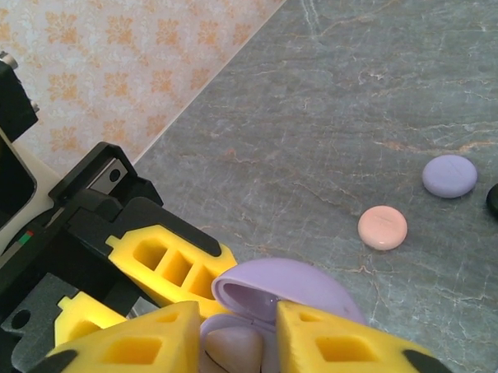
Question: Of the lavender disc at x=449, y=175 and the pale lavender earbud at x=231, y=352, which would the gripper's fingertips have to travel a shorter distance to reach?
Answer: The pale lavender earbud.

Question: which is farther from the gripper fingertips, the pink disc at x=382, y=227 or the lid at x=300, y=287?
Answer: The pink disc.

